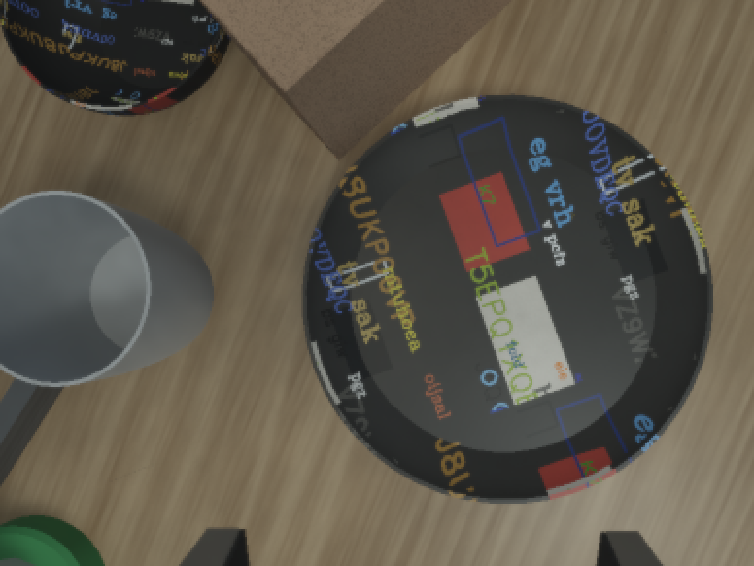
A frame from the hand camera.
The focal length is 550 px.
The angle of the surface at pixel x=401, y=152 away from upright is 50 degrees.
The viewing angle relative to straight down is 9 degrees.
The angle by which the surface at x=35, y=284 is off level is 85 degrees.
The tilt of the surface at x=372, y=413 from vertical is 51 degrees.
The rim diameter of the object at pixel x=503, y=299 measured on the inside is 22cm.
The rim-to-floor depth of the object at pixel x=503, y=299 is 2cm.
